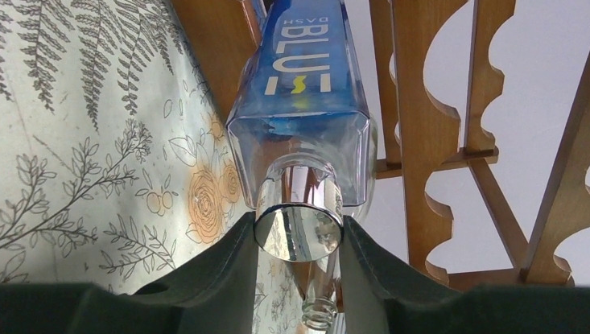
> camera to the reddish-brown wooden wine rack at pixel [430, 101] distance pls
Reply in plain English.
The distance from the camera to the reddish-brown wooden wine rack at pixel [430, 101] comes out to 21.4 cm.
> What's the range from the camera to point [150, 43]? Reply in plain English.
Looking through the camera, point [150, 43] is about 16.9 cm away.
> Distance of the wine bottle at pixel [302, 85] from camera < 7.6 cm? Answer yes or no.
no
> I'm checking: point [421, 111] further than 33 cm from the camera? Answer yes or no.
no
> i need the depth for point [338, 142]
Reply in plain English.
By my estimate, point [338, 142] is 14.8 cm from the camera.
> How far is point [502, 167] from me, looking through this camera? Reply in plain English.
By my estimate, point [502, 167] is 57.5 cm from the camera.
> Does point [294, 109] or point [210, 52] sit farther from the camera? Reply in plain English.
Looking at point [294, 109] and point [210, 52], the one further back is point [210, 52].
